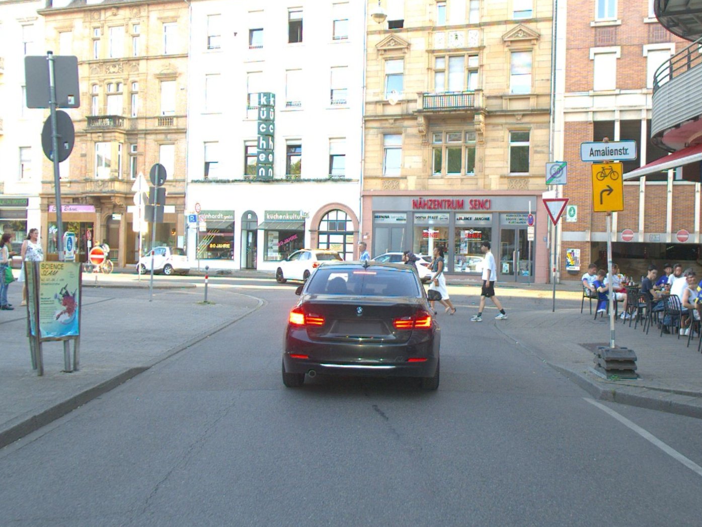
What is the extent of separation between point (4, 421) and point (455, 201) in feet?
124

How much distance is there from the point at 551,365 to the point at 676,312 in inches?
176

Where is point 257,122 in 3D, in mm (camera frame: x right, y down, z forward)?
(-5493, -7966, 48689)

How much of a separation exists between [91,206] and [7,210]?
7.44 meters

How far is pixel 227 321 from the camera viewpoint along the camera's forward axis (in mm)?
18331

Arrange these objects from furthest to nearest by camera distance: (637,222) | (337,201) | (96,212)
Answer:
1. (96,212)
2. (337,201)
3. (637,222)

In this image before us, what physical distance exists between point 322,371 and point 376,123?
125 ft

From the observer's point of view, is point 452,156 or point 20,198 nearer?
point 452,156

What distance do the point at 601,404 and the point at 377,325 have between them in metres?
2.63

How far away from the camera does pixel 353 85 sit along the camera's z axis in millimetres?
46178

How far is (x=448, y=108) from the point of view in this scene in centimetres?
4269

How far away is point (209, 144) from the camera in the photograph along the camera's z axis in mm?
50422

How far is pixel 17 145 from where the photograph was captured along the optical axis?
56495 millimetres

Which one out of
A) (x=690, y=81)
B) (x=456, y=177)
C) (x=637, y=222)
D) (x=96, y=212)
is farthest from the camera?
(x=96, y=212)

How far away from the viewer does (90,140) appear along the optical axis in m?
52.5

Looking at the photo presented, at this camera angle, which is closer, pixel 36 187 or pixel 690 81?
pixel 690 81

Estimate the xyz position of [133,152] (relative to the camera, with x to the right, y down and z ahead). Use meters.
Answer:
(-13.79, -6.70, 52.77)

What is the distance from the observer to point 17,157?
56499 millimetres

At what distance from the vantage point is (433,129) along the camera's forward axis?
145 feet

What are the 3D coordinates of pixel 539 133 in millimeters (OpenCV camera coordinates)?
(9827, -6445, 41732)

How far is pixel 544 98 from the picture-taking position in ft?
136

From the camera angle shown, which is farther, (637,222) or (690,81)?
(637,222)

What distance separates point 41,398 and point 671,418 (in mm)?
6282
